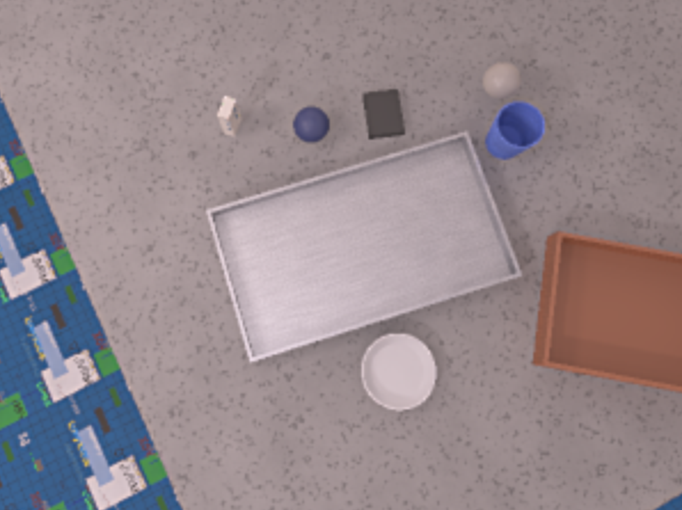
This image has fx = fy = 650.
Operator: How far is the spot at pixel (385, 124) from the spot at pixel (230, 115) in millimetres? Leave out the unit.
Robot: 173
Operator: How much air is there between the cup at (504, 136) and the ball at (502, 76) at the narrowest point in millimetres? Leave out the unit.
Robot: 23
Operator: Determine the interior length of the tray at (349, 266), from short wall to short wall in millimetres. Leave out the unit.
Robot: 285
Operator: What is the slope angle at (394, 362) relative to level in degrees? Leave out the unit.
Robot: 0
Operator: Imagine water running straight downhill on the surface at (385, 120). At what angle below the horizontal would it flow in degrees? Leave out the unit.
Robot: 0
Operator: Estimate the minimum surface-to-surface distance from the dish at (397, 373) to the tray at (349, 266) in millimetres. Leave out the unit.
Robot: 16
